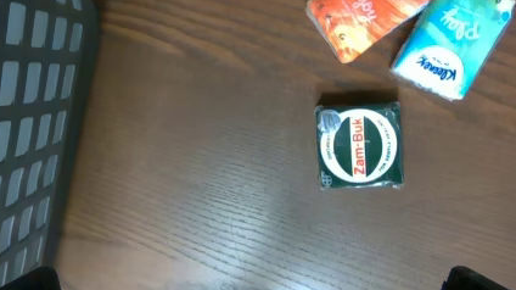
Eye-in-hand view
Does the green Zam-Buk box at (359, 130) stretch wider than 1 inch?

Yep

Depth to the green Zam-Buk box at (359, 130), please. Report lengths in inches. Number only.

12

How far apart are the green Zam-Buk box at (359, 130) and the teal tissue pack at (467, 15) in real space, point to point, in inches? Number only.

4

